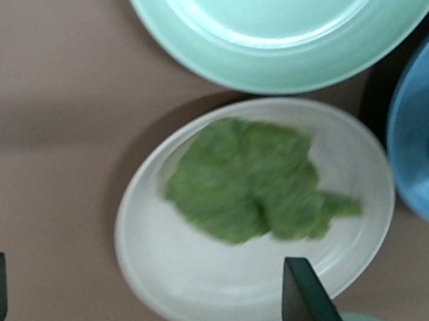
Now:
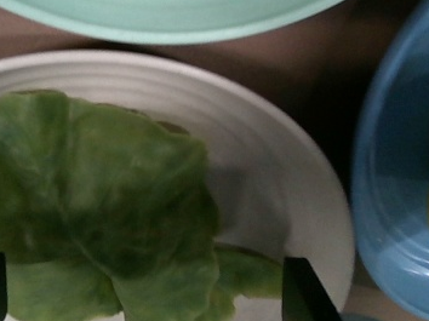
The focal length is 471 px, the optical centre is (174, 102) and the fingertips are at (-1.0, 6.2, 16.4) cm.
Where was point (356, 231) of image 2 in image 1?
[394, 178]
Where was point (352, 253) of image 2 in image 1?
[392, 190]
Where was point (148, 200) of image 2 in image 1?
[285, 166]
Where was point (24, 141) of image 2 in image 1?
[223, 142]
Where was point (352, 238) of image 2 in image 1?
[392, 182]
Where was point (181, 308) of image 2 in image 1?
[302, 224]
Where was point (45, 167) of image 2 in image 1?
[233, 154]
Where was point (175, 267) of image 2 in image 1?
[299, 201]
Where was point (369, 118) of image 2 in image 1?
[393, 115]
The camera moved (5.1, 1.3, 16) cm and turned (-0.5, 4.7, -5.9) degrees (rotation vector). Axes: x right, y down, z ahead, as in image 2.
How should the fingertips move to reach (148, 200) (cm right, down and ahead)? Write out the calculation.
Match in image 1: (285, 166)
Lens distortion: small
Without the rotation = (285, 166) rotated by (0.5, -4.7, 5.9) degrees = (238, 170)
Disparity in x = 238 - 148 = 90 px
Pixels from centre = 238 - 174 = 64 px
Depth = (focal length × move right - pixels from centre × move ahead) / disparity = (471 × 5.1 - 64 × 16) / 90 = (2402.1 - 1024) / 90 = 1378.1 / 90 = 15.3 cm
Right of the camera = (x - centre x) × depth / focal length = (148 - 174) × 15.3 / 471 = -0.8 cm
Down from the camera = (y - centre y) × depth / focal length = (200 - 102) × 15.3 / 471 = 3.2 cm
From the fingertips = (right, down, depth) - fingertips = (-0.8, 3.2, 15.3) - (-1.0, 6.2, 16.4) = (0.2, -3.0, -1.1) cm
Would closing now pinch that exact spot? no
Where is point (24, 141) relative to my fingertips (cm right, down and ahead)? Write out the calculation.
Match in image 1: (223, 142)
Lens distortion: small
Without the rotation = (223, 142) rotated by (0.5, -4.7, 5.9) degrees = (180, 141)
Disparity in x = 180 - 24 = 156 px
Pixels from centre = 180 - 174 = 6 px
Depth = (focal length × move right - pixels from centre × move ahead) / disparity = (471 × 5.1 - 6 × 16) / 156 = (2402.1 - 96) / 156 = 2306.1 / 156 = 14.8 cm
Right of the camera = (x - centre x) × depth / focal length = (24 - 174) × 14.8 / 471 = -4.7 cm
Down from the camera = (y - centre y) × depth / focal length = (141 - 102) × 14.8 / 471 = 1.2 cm
From the fingertips = (right, down, depth) - fingertips = (-4.7, 1.2, 14.8) - (-1.0, 6.2, 16.4) = (-3.7, -5.0, -1.6) cm
Would closing now pinch that exact spot? no
